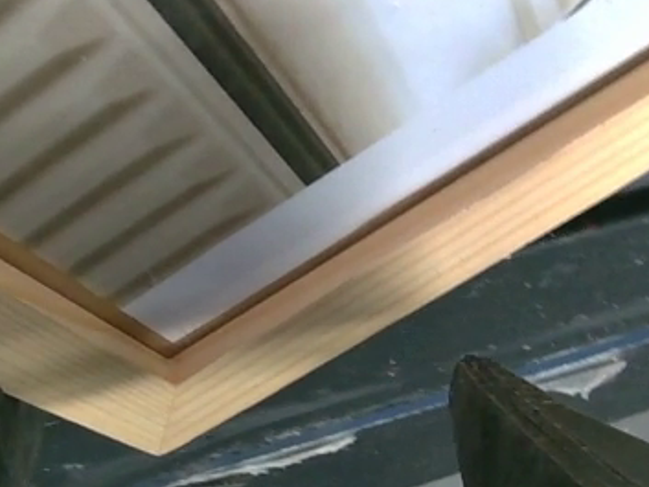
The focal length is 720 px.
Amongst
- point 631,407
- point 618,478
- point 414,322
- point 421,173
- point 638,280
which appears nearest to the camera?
point 618,478

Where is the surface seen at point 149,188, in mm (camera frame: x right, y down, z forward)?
(-31, -10, 126)

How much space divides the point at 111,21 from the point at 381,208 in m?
0.067

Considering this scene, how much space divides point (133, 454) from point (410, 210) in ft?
0.329

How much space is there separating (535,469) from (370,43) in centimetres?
7.1

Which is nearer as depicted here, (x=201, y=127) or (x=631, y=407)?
(x=201, y=127)

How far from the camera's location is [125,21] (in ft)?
0.338

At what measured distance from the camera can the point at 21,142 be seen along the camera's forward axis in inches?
4.39

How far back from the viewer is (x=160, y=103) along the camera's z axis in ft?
0.376

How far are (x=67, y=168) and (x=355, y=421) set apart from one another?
0.421 feet

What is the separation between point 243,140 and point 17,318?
0.162 ft

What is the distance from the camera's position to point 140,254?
135 millimetres

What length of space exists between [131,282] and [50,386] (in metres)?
0.025

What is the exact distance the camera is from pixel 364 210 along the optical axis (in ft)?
0.482

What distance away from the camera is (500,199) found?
5.83 inches

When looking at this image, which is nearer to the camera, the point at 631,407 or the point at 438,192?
the point at 438,192

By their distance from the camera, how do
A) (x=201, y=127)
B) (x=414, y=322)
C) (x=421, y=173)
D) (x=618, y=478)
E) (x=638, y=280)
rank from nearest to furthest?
1. (x=618, y=478)
2. (x=201, y=127)
3. (x=421, y=173)
4. (x=414, y=322)
5. (x=638, y=280)

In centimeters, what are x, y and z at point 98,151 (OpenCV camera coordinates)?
(-3.7, -1.5, 11.7)

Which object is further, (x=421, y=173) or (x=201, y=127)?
(x=421, y=173)

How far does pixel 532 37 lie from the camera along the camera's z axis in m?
0.132

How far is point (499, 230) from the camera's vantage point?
0.506ft

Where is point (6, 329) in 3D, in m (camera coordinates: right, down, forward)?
(-0.055, 0.015, 0.120)

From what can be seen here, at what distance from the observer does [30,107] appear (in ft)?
0.354
